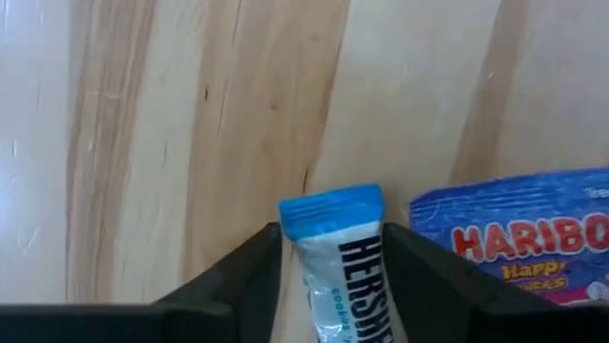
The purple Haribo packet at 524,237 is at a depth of 10.5 cm.
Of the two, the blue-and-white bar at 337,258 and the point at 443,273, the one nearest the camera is the point at 443,273.
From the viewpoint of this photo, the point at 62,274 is 12.3 cm away.
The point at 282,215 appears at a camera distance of 10.2 cm.
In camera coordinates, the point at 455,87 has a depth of 10.3 cm.
